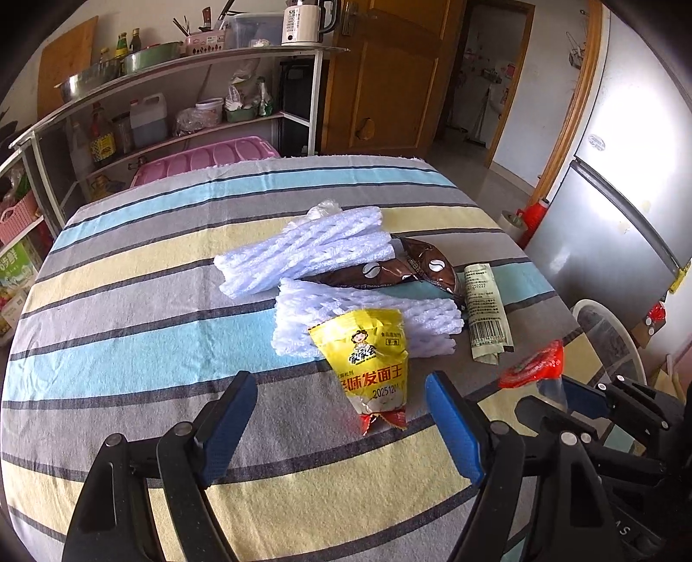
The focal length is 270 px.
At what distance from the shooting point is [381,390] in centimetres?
11.7

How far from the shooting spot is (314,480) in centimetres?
11.0

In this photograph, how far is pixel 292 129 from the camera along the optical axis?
1041mm

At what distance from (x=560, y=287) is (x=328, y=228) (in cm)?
87.4

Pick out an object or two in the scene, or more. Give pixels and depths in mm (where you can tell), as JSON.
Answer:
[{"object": "yellow packet", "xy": [374, 363], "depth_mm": 120}, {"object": "striped tablecloth", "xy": [130, 303], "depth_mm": 158}, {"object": "pale green sachet", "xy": [487, 311], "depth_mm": 175}, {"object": "fridge", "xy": [627, 195]}]

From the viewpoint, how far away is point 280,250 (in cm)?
15.5

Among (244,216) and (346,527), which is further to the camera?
(244,216)

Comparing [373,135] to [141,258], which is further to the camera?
[373,135]

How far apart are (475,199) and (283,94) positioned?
4.297ft

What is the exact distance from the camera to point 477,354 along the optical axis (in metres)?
0.16

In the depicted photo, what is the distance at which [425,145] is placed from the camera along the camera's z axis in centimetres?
140.2

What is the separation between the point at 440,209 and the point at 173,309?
0.943 feet

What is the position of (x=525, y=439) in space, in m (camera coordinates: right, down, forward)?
(0.064, 0.048, 0.068)

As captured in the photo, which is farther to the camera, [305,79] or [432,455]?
[305,79]

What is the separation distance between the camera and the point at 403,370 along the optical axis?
0.13 m

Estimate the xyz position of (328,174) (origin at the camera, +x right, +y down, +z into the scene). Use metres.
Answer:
(-0.019, -0.162, 0.308)

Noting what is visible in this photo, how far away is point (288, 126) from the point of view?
1044 millimetres

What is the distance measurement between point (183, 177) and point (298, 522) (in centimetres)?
38.1
